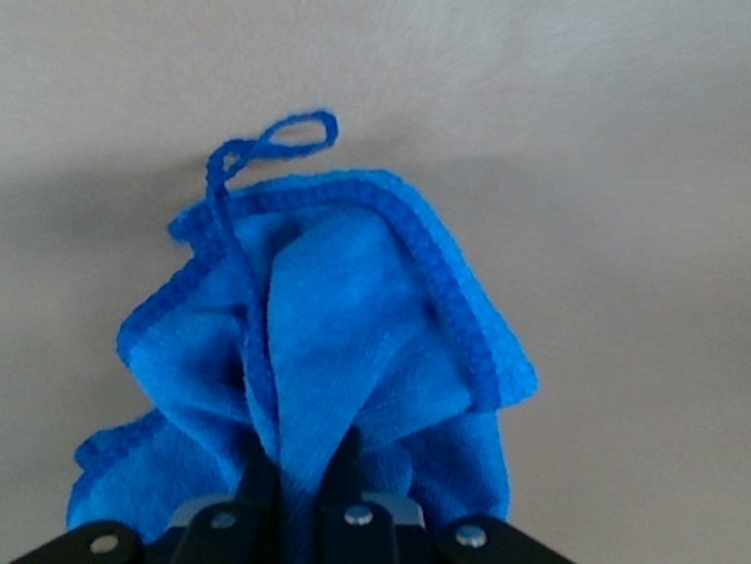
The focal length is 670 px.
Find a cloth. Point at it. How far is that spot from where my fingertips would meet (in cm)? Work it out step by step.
Where the fingertips would meet: at (306, 464), depth ≈ 16.4 cm
Cloth: at (325, 311), depth ≈ 15.4 cm
Ahead = object depth - fingertip depth = 15.4 - 16.4 = -1.0 cm
Right of the fingertips ≈ 0.5 cm
Down from the fingertips ≈ -3.9 cm
Straight-line distance = √(ahead² + right² + down²) = √((-1.0)² + 0.5² + (-3.9)²) = 4.1 cm
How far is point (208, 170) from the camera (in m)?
0.203
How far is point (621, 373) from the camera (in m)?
0.223
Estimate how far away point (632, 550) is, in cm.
23.5
